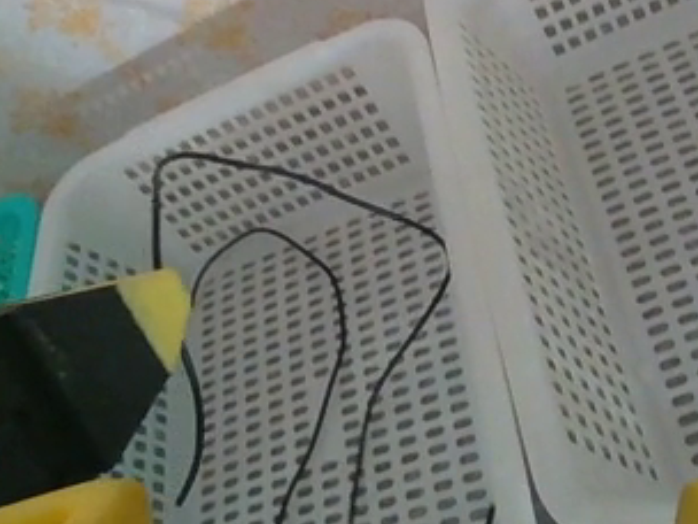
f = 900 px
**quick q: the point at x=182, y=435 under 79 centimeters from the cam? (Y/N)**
Y

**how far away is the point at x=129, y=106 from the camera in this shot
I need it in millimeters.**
It's roughly 643 millimeters from the lens.

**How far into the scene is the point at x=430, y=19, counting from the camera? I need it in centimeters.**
Roughly 47.7 centimeters from the viewpoint.

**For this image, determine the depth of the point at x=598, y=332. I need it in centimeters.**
It's about 42.2 centimeters away.

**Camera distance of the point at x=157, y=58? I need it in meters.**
Roughly 0.612 meters from the viewpoint.

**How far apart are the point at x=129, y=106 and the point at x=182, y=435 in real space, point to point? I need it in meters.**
I get 0.238 meters.

